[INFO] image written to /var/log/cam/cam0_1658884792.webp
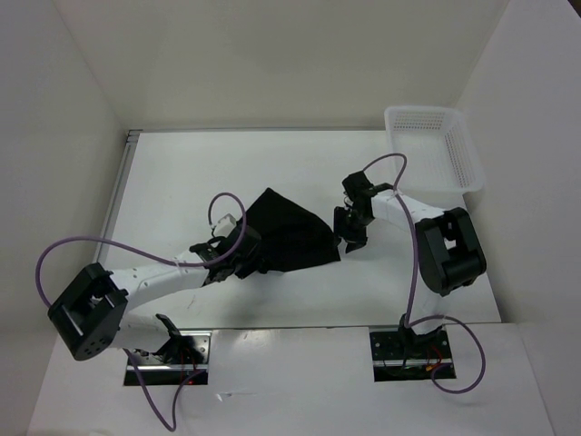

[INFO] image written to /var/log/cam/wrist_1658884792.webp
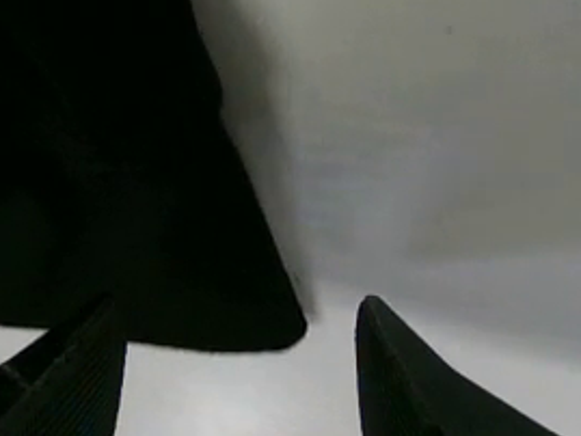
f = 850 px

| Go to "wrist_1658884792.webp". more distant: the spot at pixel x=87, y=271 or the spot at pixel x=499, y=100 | the spot at pixel x=87, y=271 |
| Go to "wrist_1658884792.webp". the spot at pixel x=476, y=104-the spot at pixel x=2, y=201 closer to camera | the spot at pixel x=476, y=104 |
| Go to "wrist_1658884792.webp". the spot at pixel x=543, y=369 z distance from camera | 17.0 centimetres |
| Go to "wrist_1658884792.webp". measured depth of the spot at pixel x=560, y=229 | 14.3 centimetres |
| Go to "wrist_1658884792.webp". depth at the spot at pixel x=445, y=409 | 9.3 centimetres |
